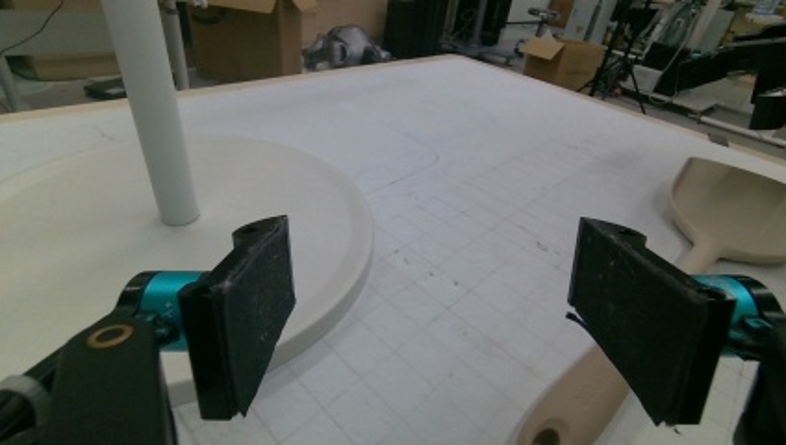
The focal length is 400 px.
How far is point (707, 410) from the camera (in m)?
0.17
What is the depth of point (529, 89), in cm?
56.0
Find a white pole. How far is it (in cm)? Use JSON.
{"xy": [175, 193], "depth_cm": 20.1}
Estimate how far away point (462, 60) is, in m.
0.65
